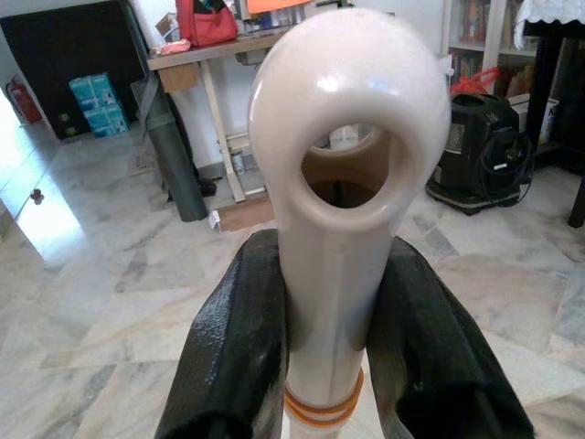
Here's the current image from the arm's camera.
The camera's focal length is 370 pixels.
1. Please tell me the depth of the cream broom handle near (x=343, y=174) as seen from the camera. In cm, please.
7.0cm
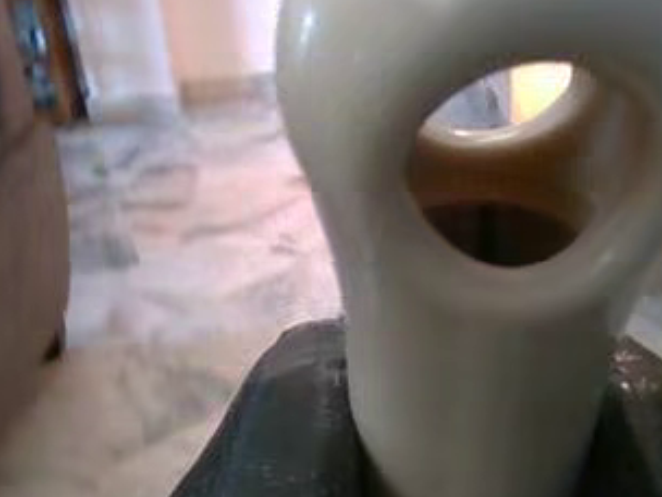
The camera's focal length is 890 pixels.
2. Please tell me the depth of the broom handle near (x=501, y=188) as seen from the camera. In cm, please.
6.8cm
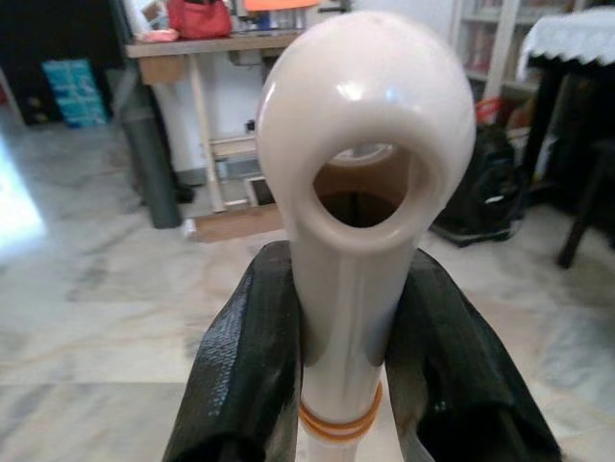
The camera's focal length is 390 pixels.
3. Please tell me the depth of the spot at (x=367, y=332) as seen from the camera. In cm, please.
7.5cm
